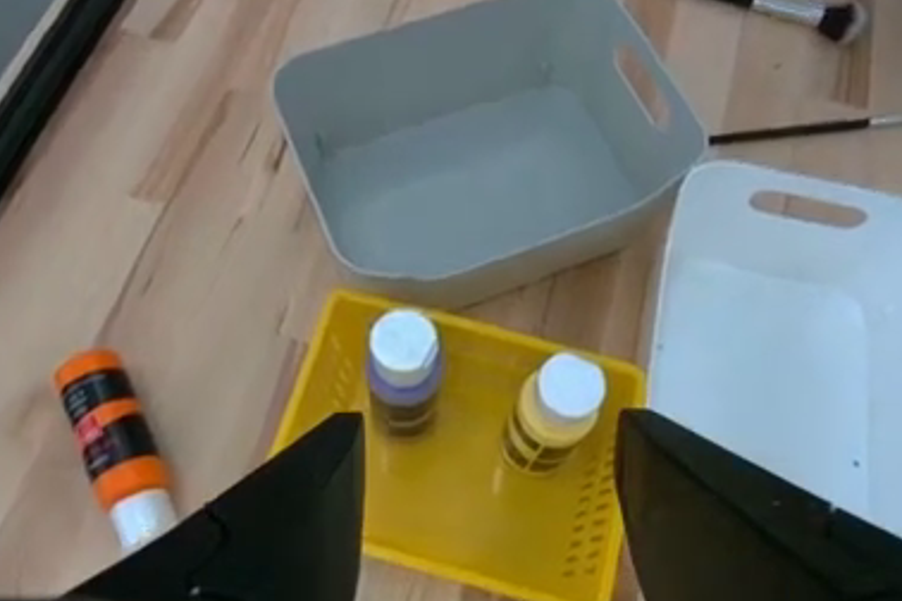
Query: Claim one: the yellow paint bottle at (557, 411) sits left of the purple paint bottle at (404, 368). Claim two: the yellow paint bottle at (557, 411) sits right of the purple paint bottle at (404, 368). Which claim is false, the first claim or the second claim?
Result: the first claim
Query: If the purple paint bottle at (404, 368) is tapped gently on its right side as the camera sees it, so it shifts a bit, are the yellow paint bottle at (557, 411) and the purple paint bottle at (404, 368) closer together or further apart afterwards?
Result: further apart
